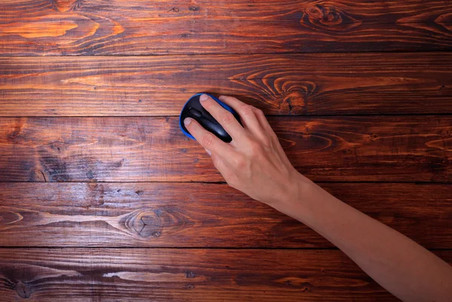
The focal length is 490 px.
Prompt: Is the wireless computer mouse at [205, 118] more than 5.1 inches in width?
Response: no

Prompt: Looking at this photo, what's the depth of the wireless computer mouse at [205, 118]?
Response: 25.0 inches

